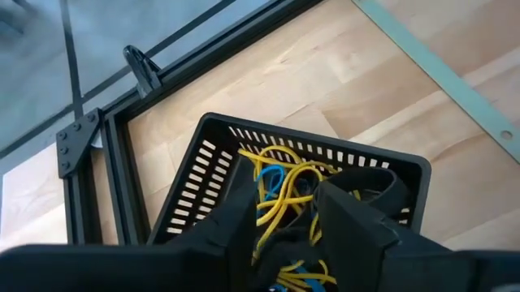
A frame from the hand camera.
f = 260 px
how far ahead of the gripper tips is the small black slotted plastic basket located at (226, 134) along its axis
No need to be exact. Roughly 10 centimeters.
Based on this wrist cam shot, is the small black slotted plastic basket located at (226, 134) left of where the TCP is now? Yes.
